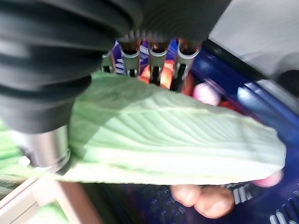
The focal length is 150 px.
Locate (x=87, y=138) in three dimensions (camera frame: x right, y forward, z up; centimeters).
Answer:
(-3.6, 9.7, -1.3)

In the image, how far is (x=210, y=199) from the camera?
356mm

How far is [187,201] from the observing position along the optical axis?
349 millimetres

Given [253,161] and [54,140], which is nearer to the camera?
[54,140]

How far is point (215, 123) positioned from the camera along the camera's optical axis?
12.0cm

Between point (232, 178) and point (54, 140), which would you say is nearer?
point (54, 140)

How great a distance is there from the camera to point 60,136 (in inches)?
2.74

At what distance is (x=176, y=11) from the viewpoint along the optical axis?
0.06 m

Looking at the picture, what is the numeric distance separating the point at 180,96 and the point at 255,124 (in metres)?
0.09

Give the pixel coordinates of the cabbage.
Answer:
[163, 145]

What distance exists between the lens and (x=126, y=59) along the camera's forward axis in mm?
146

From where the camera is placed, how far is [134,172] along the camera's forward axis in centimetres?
11.0

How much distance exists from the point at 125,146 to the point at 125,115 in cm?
2.2

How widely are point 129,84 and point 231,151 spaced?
99 mm

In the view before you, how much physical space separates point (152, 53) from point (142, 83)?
33 millimetres

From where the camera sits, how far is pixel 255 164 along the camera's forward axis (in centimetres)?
13.6

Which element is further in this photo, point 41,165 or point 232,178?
point 232,178

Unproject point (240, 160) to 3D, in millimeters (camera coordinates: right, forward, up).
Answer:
(84, 127, -36)
